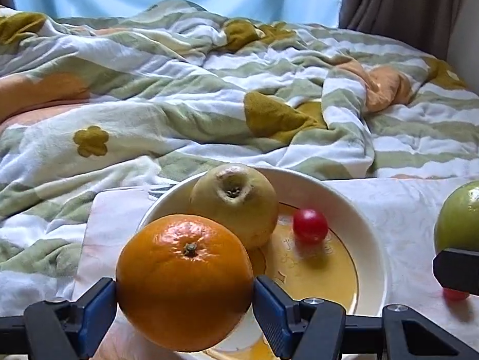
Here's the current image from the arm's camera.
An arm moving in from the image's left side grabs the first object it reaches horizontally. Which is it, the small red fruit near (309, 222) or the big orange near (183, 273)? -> The big orange
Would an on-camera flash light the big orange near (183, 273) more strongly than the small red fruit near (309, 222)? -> Yes
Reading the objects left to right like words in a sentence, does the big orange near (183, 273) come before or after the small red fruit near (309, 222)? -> Before
